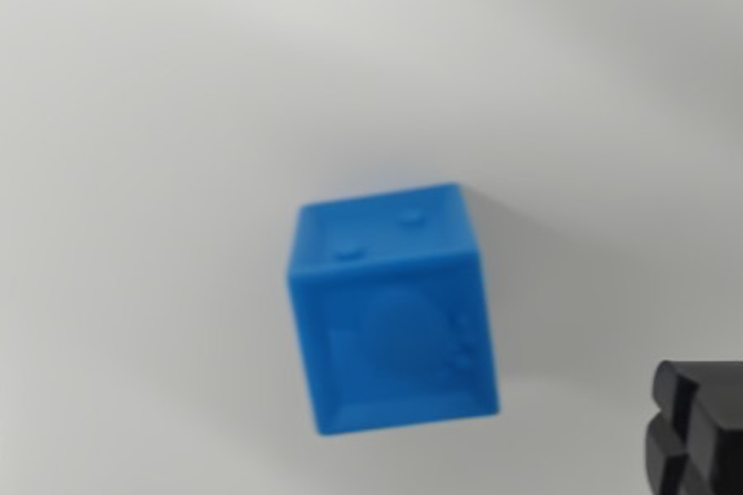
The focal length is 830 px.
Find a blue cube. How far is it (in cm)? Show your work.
Pixel: (387, 292)
Edges: (373, 196), (406, 424)
Size in pixels = √((406 − 373)² + (424 − 196)²) = 230 px
Physical size ≈ 7.1 cm
Distance from the camera = focal length × physical size / size in pixels = 830 × 7.1 / 230 = 25.6 cm
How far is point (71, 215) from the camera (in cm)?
28.1
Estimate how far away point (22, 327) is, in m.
0.295
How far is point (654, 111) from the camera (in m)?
0.266
